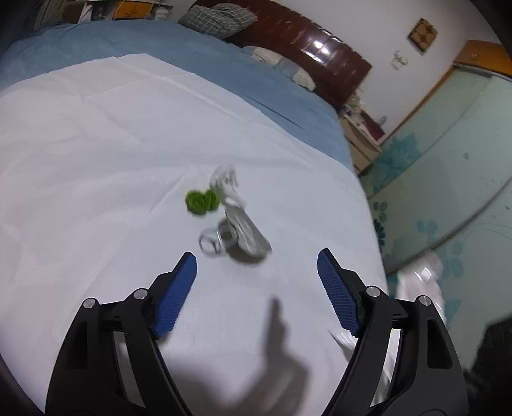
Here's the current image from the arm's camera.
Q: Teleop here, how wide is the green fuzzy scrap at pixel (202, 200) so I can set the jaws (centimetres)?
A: 3 centimetres.
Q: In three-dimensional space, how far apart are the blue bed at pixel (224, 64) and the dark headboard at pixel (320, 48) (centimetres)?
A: 136 centimetres.
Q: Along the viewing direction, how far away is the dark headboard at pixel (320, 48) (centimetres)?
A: 138 centimetres.
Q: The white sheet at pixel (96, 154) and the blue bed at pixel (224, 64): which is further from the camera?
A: The blue bed.
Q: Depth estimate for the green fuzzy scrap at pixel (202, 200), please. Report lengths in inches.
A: 7 inches.
